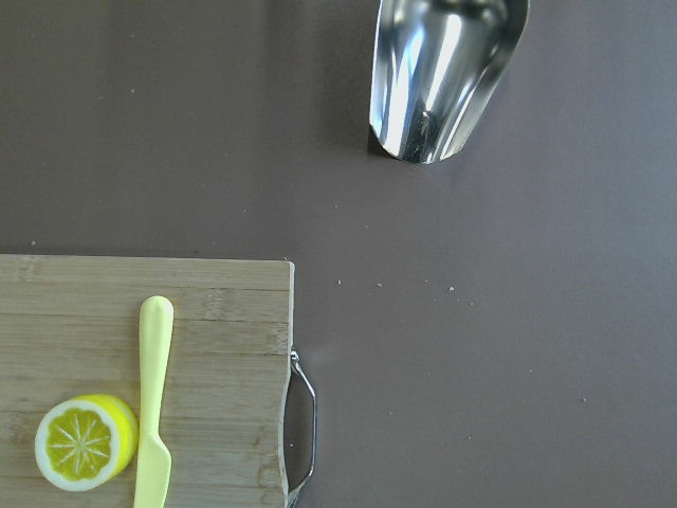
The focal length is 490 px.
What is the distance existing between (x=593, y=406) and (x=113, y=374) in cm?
33.9

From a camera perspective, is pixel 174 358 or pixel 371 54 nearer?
pixel 174 358

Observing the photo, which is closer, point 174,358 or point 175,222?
point 174,358

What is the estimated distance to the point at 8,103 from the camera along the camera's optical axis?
0.366 m

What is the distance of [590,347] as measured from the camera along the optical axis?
0.350 meters

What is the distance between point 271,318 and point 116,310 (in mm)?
108

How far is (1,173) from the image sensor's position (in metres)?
0.364

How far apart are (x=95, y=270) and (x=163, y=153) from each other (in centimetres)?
9.7

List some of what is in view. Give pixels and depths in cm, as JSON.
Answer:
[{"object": "metal scoop", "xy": [443, 73], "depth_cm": 33.8}]

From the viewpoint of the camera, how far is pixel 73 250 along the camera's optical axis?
36.0 cm

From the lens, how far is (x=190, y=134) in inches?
14.27

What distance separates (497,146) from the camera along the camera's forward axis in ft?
1.173

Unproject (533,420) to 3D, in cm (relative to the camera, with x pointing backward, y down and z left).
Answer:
(-34.9, 12.0, -13.8)

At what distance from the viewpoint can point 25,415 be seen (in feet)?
1.106

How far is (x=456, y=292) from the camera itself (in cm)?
35.4

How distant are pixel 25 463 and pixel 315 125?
1.024 feet

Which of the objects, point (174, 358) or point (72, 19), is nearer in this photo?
point (174, 358)

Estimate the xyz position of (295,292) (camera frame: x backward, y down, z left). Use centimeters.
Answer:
(-35.6, 2.9, 3.2)
